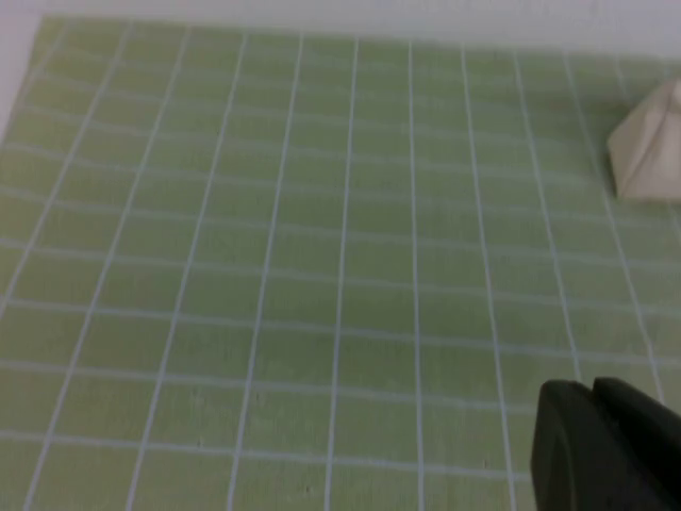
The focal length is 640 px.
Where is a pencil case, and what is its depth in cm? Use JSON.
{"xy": [649, 149], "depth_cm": 45.6}
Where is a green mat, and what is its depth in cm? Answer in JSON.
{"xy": [319, 266], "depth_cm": 41.9}
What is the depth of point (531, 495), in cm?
34.2
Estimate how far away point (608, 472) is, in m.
0.081
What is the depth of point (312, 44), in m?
0.577
